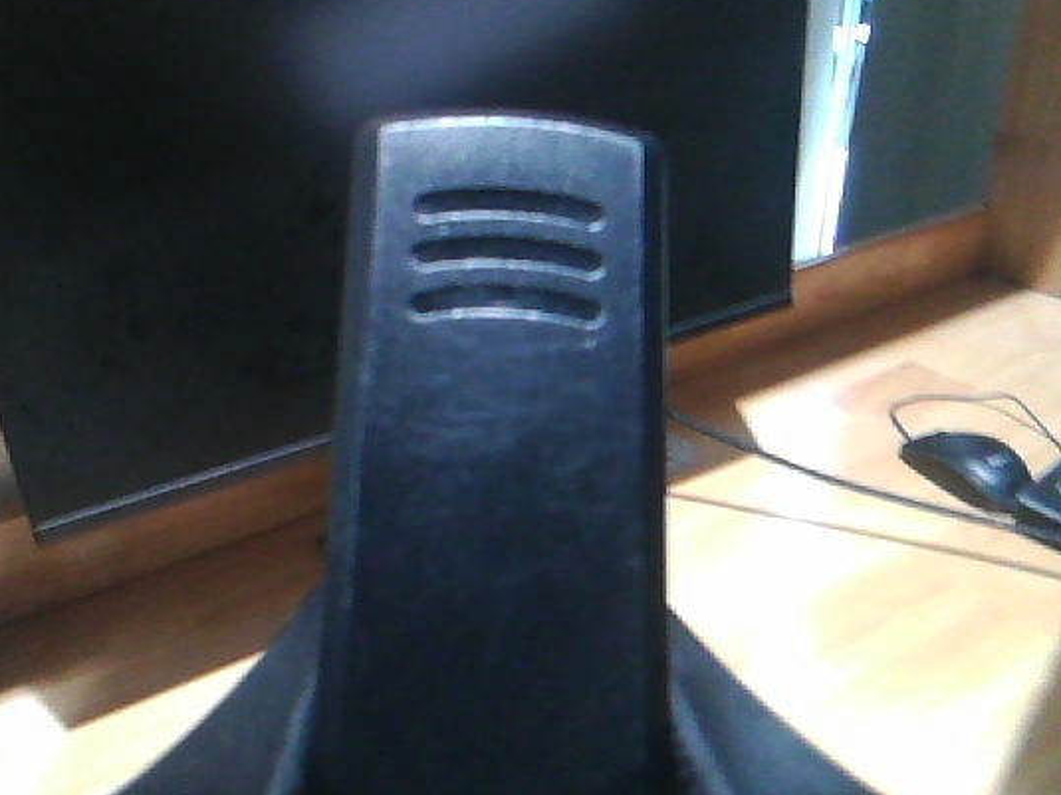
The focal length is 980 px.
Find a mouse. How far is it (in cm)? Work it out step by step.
Position in the image: (968, 468)
Edge pixels: (907, 436), (1022, 490)
Size in pixels = sqrt((1022 - 907)^2 + (490 - 436)^2) = 127 px
True size ≈ 10.2 cm
Distance = focal length * true size / size in pixels = 980 * 10.2 / 127 = 78.7 cm
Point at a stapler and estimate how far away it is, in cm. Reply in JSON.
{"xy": [496, 524], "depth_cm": 9.4}
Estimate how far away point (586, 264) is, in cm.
10.3
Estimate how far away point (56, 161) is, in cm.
45.4
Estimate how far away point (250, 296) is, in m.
0.52
